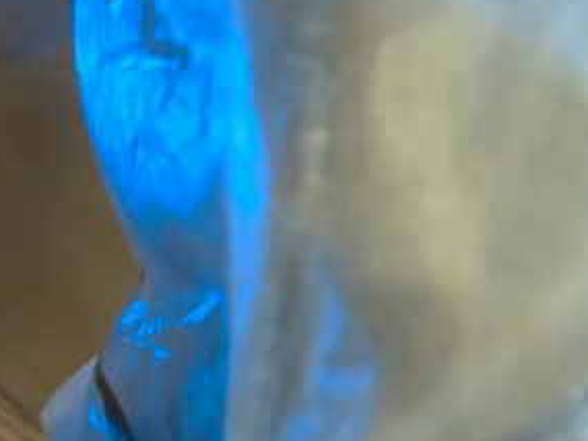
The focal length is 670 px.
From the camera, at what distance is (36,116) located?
0.789 ft

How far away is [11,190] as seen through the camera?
0.26 meters

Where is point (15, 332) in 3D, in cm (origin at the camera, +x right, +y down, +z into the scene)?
(-12.8, 5.2, 30.0)

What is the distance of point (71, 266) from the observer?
0.28 metres

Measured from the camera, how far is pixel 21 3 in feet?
0.72

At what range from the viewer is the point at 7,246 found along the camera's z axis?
273 millimetres

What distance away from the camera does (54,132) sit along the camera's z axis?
0.24 metres

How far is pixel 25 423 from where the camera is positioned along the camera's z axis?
322 millimetres

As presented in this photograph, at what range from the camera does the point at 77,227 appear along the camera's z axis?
0.873 feet

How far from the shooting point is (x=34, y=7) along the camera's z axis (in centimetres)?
21.9
